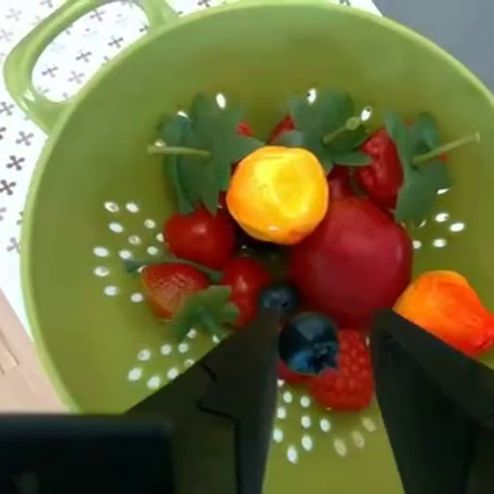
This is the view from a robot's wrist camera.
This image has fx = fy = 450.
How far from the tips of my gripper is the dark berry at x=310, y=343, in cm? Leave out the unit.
1.3
